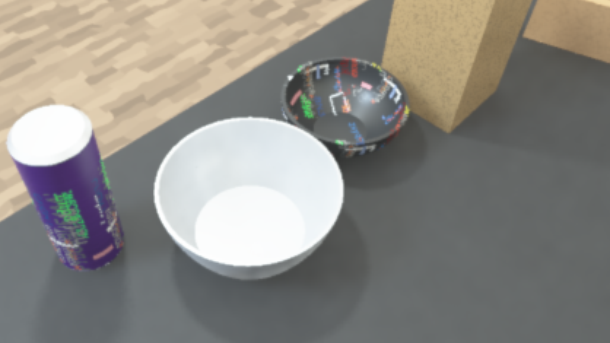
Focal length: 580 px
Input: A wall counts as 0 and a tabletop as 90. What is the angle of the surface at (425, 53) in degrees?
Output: 0 degrees
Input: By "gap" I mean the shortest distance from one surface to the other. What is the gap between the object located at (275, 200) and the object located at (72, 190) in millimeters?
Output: 32 mm
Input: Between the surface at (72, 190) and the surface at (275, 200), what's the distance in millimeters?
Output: 181 mm
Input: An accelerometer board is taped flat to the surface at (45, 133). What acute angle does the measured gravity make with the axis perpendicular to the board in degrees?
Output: 0 degrees
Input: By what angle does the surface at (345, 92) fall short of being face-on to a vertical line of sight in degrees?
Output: 44 degrees
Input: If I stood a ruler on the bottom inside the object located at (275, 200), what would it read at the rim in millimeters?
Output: 59 mm
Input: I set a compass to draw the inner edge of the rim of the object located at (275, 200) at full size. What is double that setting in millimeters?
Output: 136 mm
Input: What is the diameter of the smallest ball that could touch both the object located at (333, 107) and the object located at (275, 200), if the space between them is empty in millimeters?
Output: 16 mm
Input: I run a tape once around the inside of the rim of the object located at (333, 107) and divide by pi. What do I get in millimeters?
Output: 109 mm
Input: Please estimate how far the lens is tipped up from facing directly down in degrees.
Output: 40 degrees
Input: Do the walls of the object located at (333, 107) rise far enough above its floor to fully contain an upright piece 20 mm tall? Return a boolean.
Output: True
